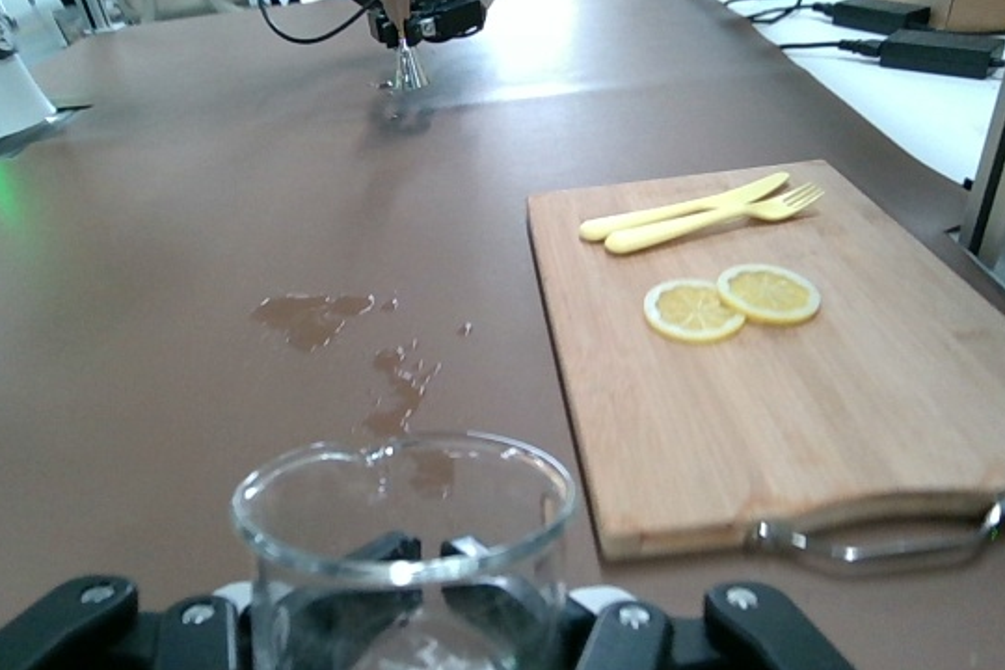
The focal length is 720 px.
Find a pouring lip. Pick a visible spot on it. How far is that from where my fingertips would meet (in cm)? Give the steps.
Where the fingertips would meet: at (439, 550), depth ≈ 16.4 cm
Pouring lip: at (380, 574), depth ≈ 11.0 cm
Ahead = object depth - fingertip depth = 11.0 - 16.4 = -5.4 cm
Right of the fingertips ≈ -0.5 cm
Down from the fingertips ≈ -1.6 cm
Straight-line distance = sqrt(ahead^2 + right^2 + down^2) = sqrt((-5.4)^2 + (-0.5)^2 + (-1.6)^2) = 5.7 cm
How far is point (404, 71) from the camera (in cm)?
92.0
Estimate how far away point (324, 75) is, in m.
1.003
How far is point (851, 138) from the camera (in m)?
0.633
